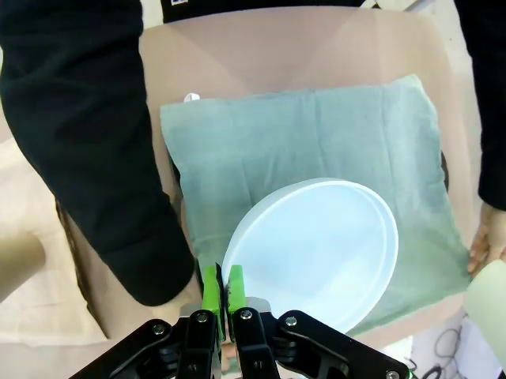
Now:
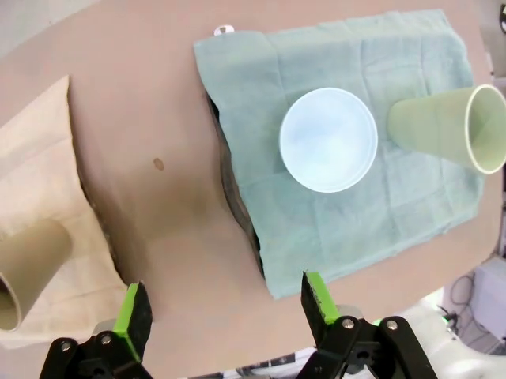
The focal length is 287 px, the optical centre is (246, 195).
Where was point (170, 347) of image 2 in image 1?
hidden
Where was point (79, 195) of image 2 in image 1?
[54, 217]
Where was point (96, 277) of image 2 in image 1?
[62, 291]
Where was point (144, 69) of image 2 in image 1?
hidden
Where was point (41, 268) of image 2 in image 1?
[14, 272]
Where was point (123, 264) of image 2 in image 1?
[86, 284]
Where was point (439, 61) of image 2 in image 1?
[403, 128]
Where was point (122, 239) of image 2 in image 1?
[87, 263]
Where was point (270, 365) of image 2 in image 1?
out of view
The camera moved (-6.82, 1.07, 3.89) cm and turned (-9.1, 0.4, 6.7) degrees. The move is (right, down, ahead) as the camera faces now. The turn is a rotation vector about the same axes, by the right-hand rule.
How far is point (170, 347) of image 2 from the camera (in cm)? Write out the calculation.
Same point in image 1: hidden, so can't triangulate
Estimated depth ≈ 40.5 cm
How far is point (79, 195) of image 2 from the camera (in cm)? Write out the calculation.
Same point in image 1: (54, 217)
Lens distortion: too large to triangulate
Estimated depth ≈ 31.5 cm
